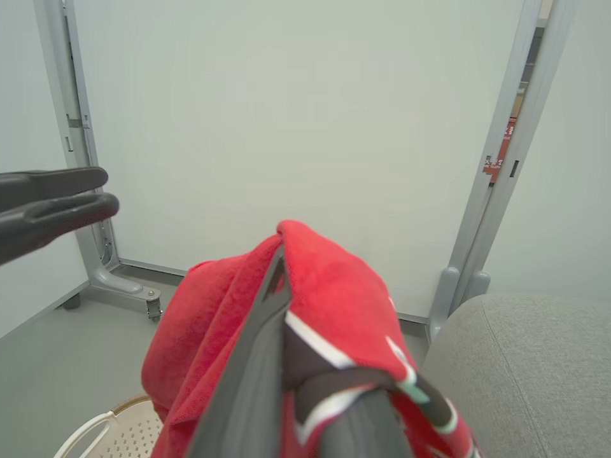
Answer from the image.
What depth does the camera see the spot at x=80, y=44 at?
About 71.0 centimetres.
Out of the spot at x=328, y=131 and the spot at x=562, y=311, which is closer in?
The spot at x=562, y=311.
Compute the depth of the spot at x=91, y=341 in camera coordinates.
About 74.6 centimetres.
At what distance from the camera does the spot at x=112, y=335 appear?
About 76.7 centimetres.
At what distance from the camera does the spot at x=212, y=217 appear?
About 82.6 centimetres.
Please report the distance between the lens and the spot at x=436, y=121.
About 64.6 centimetres.
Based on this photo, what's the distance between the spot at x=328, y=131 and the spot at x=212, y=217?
About 37.6 centimetres.
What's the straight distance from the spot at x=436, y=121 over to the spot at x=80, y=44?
About 85.0 centimetres.
